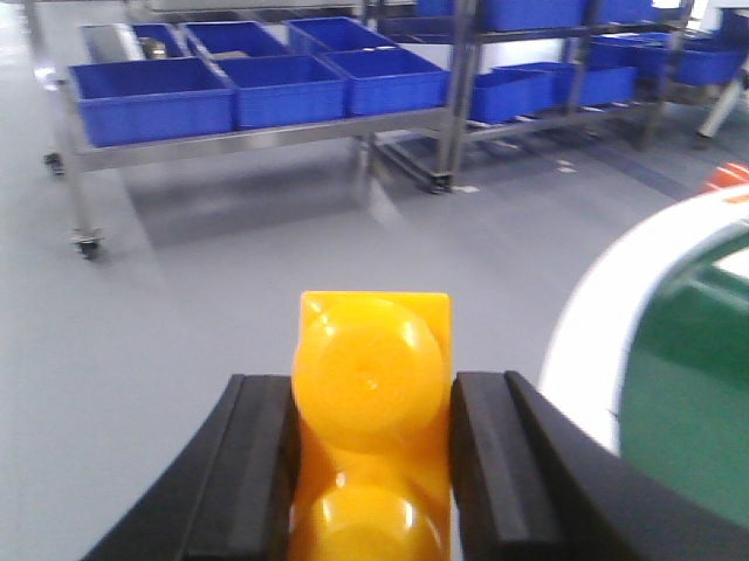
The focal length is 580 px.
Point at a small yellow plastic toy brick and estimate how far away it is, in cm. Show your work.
Pixel: (370, 382)
Edges: (300, 426), (446, 427)
Span in pixels = √((446 - 300)² + (427 - 426)²) = 146 px
Physical span ≈ 2.6 cm
Distance from the camera = focal length · physical span / span in pixels = 580 · 2.6 / 146 = 10.3 cm
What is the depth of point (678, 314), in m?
0.653
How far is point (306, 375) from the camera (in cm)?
10.3
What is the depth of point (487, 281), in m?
2.050
